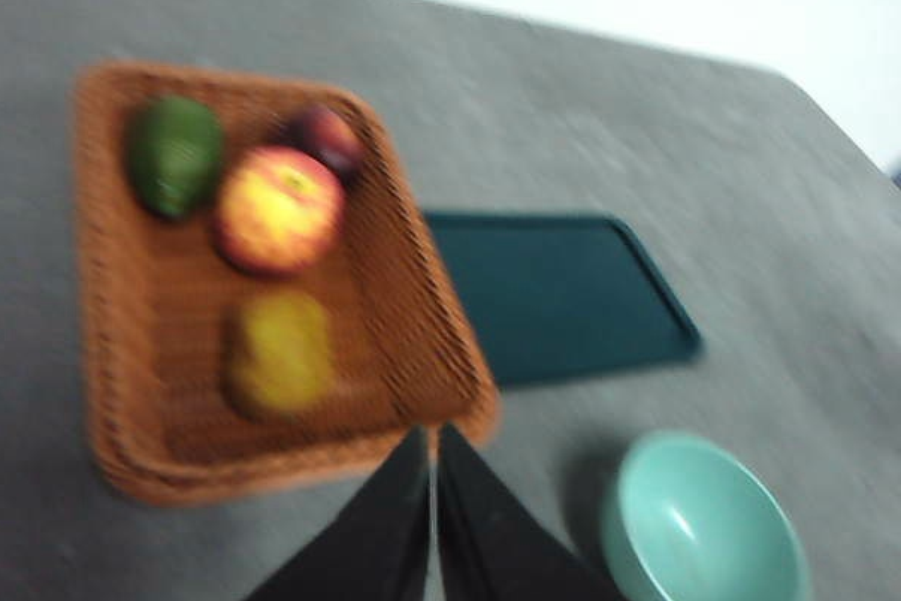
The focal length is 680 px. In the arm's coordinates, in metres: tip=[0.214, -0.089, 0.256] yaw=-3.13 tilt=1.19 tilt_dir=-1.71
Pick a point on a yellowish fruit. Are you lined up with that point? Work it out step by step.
Yellowish fruit: pixel (280, 355)
Where the gripper would land if it went straight down: below the image
Gap right in the image: about -0.020 m
Gap up in the image: about 0.151 m
Image right, in the arm's axes = (cos(yaw), sin(yaw)) = (cos(-3.13), sin(-3.13)) = (-1.000, -0.012)
Image up, in the arm's axes = (-sin(yaw), cos(yaw)) = (0.012, -1.000)
Move = gap right * image right + gap up * image up = -0.020 * (-1.000, -0.012) + 0.151 * (0.012, -1.000) = (0.022, -0.151) m
Goal = tip + move = (0.214, -0.089) + (0.022, -0.151) = (0.236, -0.240) m
Distance to move = sqrt(0.022^2 + (-0.151)^2) = 0.153 m
Lined up (within 0.02 m)? 0.153 >= 0.02, so no
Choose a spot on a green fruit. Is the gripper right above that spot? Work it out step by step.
Green fruit: pixel (172, 153)
Where the gripper would land if it went straight down: below the image
Gap right in the image: about -0.103 m
Gap up in the image: about 0.267 m
Image right, in the arm's axes = (cos(yaw), sin(yaw)) = (cos(-3.13), sin(-3.13)) = (-1.000, -0.012)
Image up, in the arm's axes = (-sin(yaw), cos(yaw)) = (0.012, -1.000)
Move = gap right * image right + gap up * image up = -0.103 * (-1.000, -0.012) + 0.267 * (0.012, -1.000) = (0.106, -0.266) m
Goal = tip + move = (0.214, -0.089) + (0.106, -0.266) = (0.320, -0.355) m
Distance to move = sqrt(0.106^2 + (-0.266)^2) = 0.286 m
Lined up (within 0.02 m)? 0.286 >= 0.02, so no
